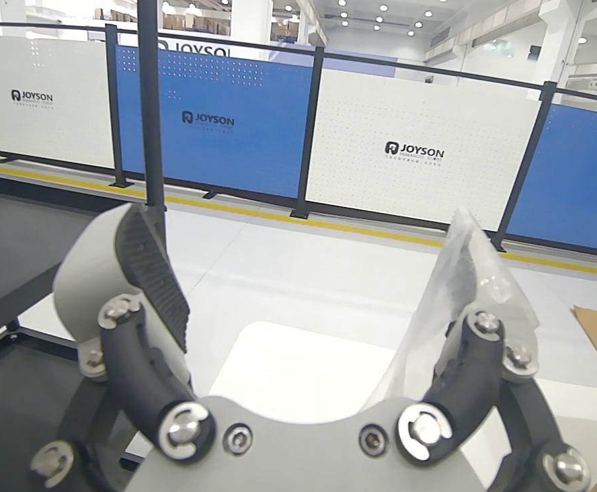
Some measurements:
estimated depth of the surface at [60, 410]: 0.55m
distant one of the surface at [251, 269], the surface at [448, 52]: the surface at [448, 52]
the surface at [276, 460] camera distance: 0.07m
relative depth the surface at [267, 167] wrt the surface at [13, 254]: 1.98m
depth to the surface at [309, 243]: 2.08m
range the surface at [276, 460] to the surface at [309, 243]: 2.02m
